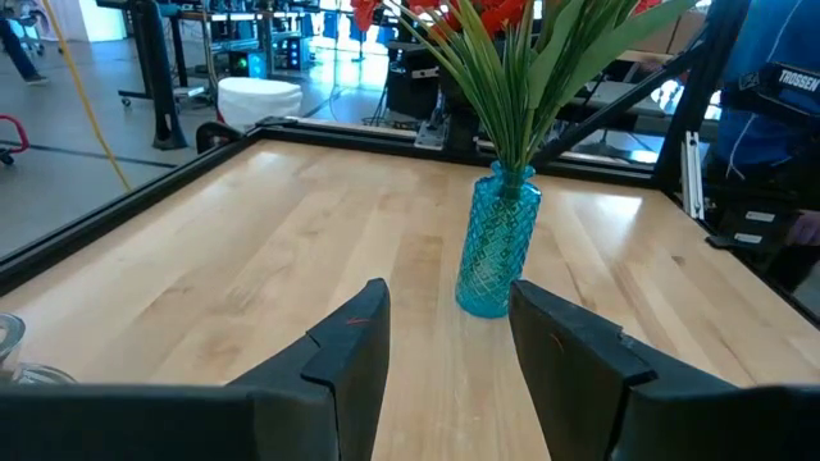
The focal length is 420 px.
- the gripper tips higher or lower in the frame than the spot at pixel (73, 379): higher
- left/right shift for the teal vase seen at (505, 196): 6.2 centimetres right
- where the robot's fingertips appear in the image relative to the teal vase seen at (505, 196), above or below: below
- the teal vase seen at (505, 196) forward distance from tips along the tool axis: 22.5 centimetres
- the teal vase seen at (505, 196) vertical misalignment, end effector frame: 2.9 centimetres down
